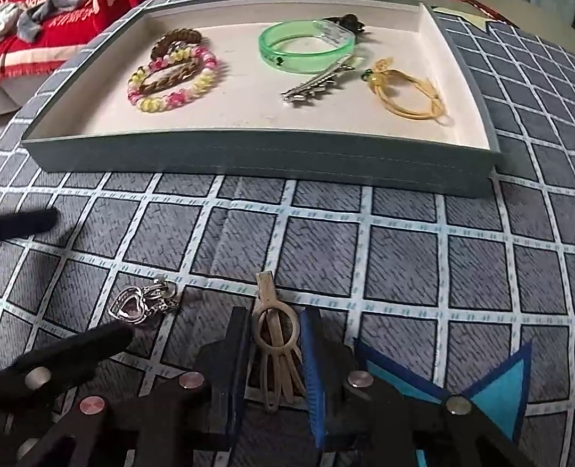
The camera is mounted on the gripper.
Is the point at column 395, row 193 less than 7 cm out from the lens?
No.

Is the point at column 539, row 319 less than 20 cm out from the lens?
Yes.

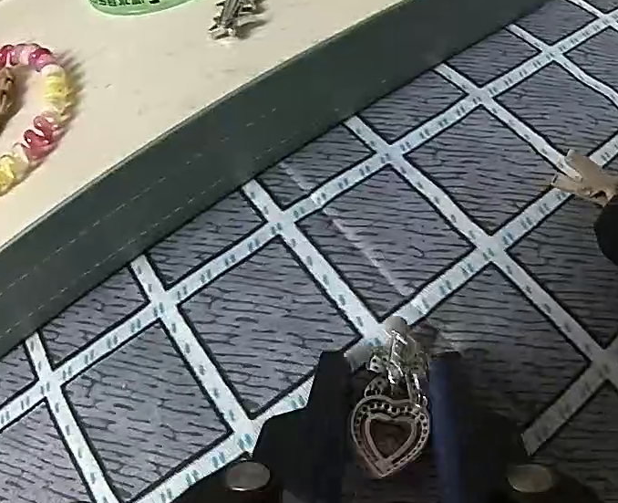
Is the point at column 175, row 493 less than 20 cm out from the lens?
Yes.

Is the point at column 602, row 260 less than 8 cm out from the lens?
No.

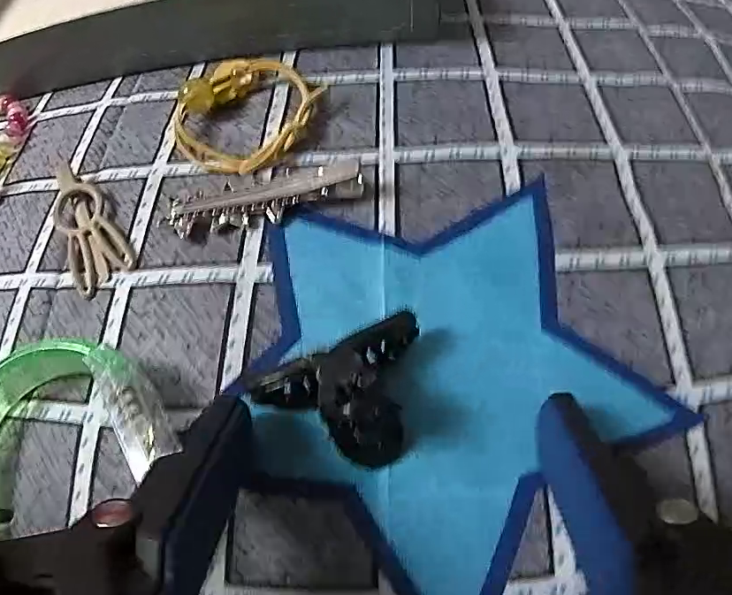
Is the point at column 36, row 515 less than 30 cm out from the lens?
Yes.

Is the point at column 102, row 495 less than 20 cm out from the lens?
Yes.

